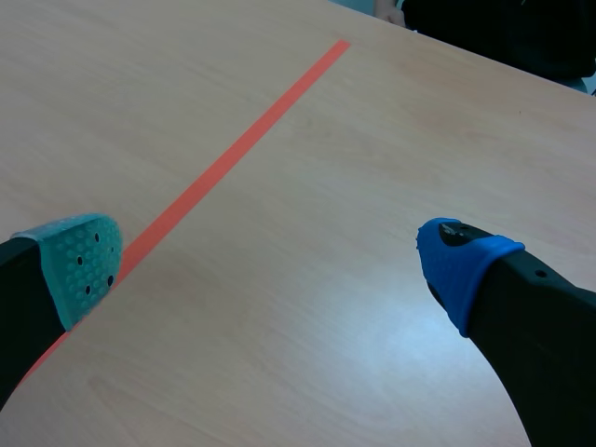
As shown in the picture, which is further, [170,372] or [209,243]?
[209,243]

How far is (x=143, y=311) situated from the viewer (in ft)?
0.983

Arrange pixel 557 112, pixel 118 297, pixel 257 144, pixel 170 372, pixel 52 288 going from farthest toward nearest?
pixel 557 112 → pixel 257 144 → pixel 118 297 → pixel 170 372 → pixel 52 288

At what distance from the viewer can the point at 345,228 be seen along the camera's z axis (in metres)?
0.365

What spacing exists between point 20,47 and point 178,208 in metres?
0.356

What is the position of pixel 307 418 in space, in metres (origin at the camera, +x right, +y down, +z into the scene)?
(0.003, 0.145, 0.268)

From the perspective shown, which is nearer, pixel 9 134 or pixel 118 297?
pixel 118 297

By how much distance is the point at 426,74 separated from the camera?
0.530 m

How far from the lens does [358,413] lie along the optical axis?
0.273m

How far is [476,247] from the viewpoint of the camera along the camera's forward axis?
8.5 cm

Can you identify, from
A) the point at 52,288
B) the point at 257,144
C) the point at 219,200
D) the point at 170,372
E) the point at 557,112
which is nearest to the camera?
the point at 52,288

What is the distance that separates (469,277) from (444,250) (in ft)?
0.036

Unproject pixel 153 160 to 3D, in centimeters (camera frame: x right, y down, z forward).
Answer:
(-16.2, -6.6, 39.0)

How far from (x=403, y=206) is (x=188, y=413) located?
0.907 ft

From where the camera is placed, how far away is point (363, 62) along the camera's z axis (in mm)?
530

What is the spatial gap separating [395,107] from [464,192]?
15.0cm

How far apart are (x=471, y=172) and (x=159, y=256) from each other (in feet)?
1.159

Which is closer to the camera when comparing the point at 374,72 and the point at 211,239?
the point at 211,239

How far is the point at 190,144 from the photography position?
16.06 inches

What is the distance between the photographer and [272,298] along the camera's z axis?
1.040 ft

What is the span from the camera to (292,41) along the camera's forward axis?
0.545 m

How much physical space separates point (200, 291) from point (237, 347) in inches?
2.32

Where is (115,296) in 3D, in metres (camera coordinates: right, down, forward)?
(-0.158, 0.063, 0.304)
